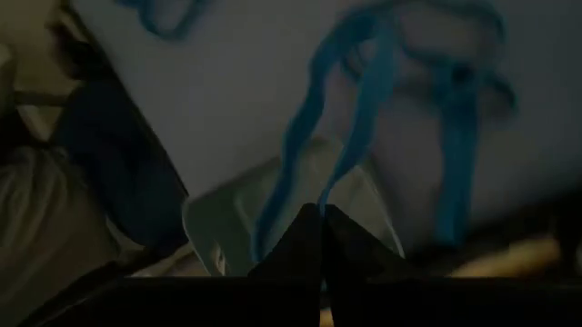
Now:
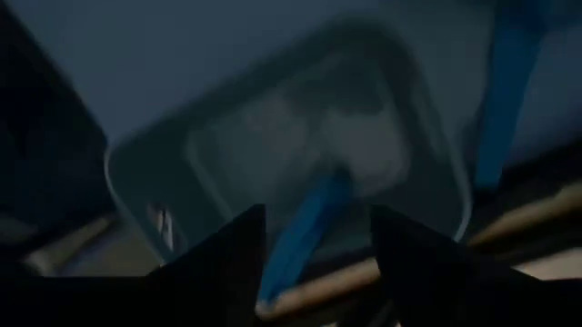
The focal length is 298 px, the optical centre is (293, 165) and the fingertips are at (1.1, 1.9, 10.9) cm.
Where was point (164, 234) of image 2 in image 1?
[218, 263]
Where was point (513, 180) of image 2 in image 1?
[469, 238]
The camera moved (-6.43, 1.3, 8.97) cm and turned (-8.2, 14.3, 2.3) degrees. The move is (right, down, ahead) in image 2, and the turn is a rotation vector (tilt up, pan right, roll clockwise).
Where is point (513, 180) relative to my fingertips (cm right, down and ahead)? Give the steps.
Match in image 1: (469, 238)
Lens distortion: small
Corrected for the turn = (469, 238) rotated by (8.2, -14.3, -2.3) degrees = (379, 184)
Shift in x = 379 - 513 = -134 px
Pixels from centre = 379 - 293 = 86 px
Depth = (focal length · move right - pixels from centre · move ahead) / shift = (298 · (-6.43) - 86 · 8.97) / (-134) = (-1916.14 - 771.42) / (-134) = -2687.56 / (-134) = 20.1 cm
Right of the camera ≈ 15.1 cm
Down from the camera ≈ 1.0 cm
Offset = (right, down, depth) - fingertips = (15.1, 1.0, 20.1) - (1.1, 1.9, 10.9) = (14.0, -0.9, 9.2) cm
Between the fingers? no
